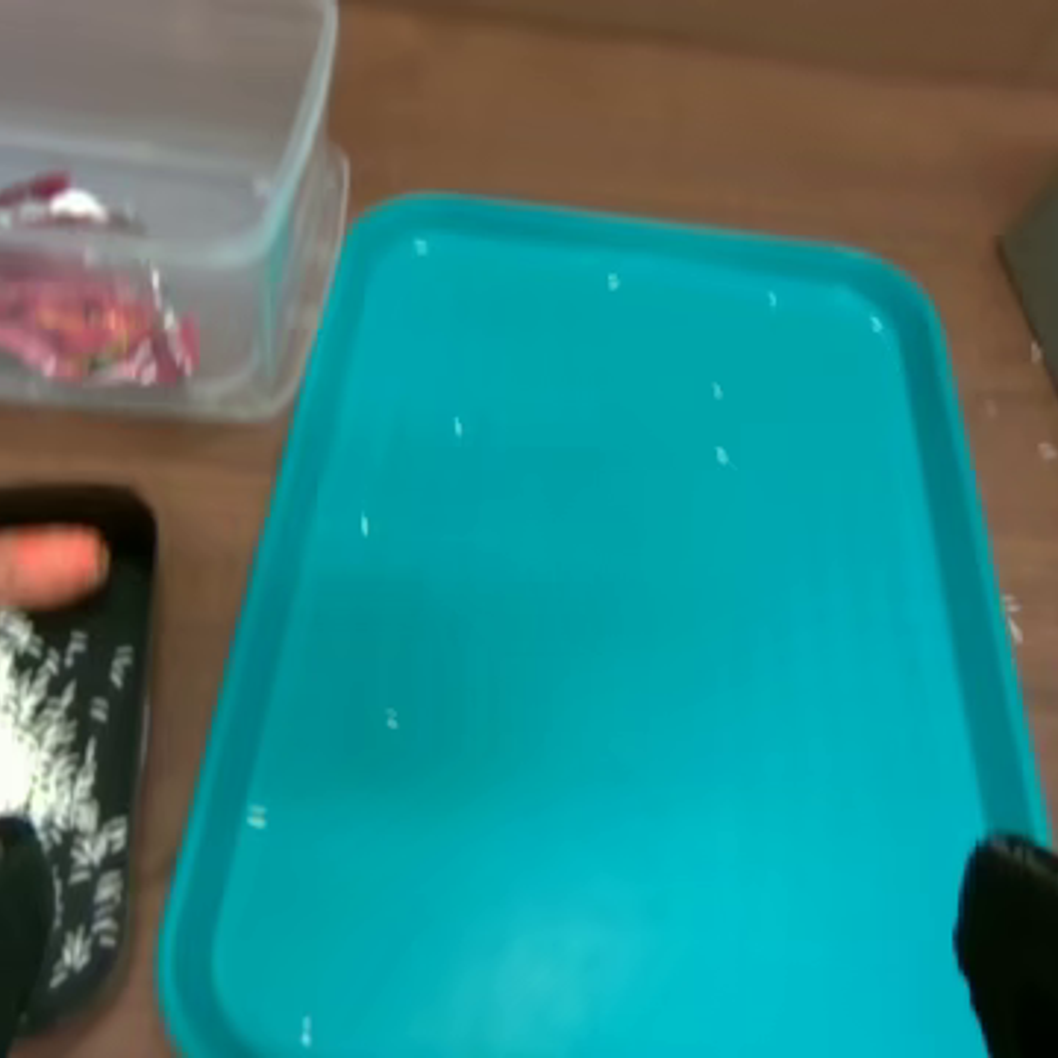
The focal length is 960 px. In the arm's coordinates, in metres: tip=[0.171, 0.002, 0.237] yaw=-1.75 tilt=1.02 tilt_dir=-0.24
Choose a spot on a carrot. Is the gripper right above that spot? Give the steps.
Carrot: at (30, 568)
Spot straight below the gripper: (419, 1045)
Gap right in the picture ≈ -0.152 m
Gap up in the picture ≈ 0.149 m
Picture right, in the arm's axes = (cos(yaw), sin(yaw)) = (cos(-1.75), sin(-1.75)) = (-0.178, -0.984)
Picture up, in the arm's axes = (-sin(yaw), cos(yaw)) = (0.984, -0.178)
Move = gap right × picture right + gap up × picture up = -0.152 × (-0.178, -0.984) + 0.149 × (0.984, -0.178) = (0.174, 0.123) m
Goal = tip + move = (0.171, 0.002) + (0.174, 0.123) = (0.345, 0.125) m
Distance to move = √(0.174² + 0.123²) = 0.213 m
Lined up (within 0.02 m)? 0.213 ≥ 0.02, so no
